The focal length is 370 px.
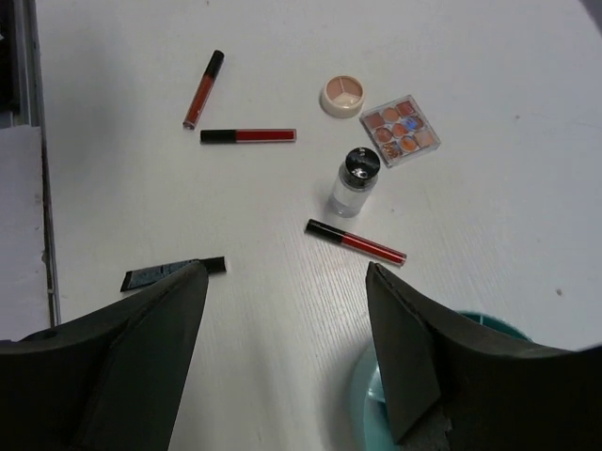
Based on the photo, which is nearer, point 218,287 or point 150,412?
point 150,412

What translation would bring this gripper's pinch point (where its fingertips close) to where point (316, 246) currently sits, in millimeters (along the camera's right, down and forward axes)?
(22, -1, 225)

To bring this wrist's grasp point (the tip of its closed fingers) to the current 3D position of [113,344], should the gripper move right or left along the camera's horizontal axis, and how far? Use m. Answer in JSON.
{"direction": "left", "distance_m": 0.033}

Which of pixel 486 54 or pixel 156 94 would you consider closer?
pixel 156 94

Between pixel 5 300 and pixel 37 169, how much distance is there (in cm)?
13.6

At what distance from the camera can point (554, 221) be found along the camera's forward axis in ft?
1.297

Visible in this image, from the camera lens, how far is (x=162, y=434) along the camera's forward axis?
103 millimetres

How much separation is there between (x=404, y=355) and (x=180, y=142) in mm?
370

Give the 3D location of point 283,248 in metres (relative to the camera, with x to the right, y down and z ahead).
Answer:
(-0.018, 0.018, 0.372)

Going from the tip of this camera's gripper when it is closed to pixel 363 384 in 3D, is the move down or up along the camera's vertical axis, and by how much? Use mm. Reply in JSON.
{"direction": "down", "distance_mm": 90}

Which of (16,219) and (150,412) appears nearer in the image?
(150,412)

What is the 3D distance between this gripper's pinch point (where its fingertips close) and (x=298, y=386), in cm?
22.2

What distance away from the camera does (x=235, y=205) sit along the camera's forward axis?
38.4cm

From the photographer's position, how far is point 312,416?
1.071 feet

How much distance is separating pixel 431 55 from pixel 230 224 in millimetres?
325

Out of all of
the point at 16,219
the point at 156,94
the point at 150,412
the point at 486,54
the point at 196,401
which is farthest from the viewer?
the point at 486,54

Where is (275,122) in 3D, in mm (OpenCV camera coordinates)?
(-30, -123, 416)

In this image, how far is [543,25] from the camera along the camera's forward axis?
0.480 m

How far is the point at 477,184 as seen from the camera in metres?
0.404

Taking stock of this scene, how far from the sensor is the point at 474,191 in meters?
0.402

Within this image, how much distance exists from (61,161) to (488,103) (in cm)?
49.0

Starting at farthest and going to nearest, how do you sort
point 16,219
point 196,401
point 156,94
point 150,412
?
point 156,94
point 16,219
point 196,401
point 150,412

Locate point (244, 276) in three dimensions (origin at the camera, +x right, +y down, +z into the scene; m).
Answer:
(-0.056, 0.045, 0.362)

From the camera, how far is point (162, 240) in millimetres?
369

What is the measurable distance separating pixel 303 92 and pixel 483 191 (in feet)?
0.763

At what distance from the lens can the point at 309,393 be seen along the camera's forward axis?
0.332 meters

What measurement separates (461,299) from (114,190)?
0.372 meters
